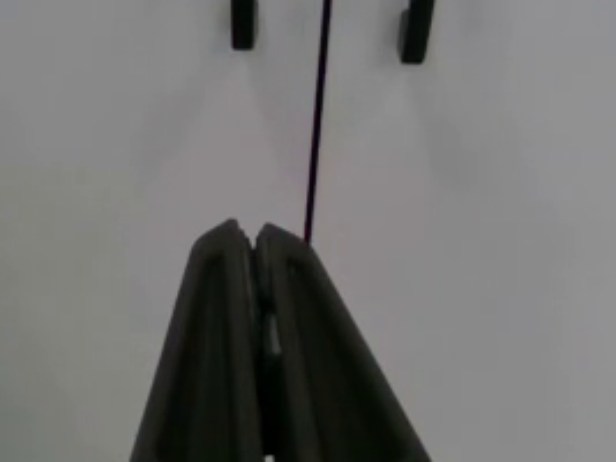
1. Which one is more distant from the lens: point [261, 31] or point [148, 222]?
point [148, 222]
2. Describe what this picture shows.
A dark two-fingered gripper points toward a pale surface that looks like a pair of cabinet doors, with a thin dark gap between them and a black handle on each side.
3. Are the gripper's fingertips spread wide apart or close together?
Close together
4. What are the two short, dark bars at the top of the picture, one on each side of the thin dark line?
Most likely door handles
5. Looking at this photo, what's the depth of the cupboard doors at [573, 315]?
44.7 cm
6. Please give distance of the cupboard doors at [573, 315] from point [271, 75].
22.1 cm
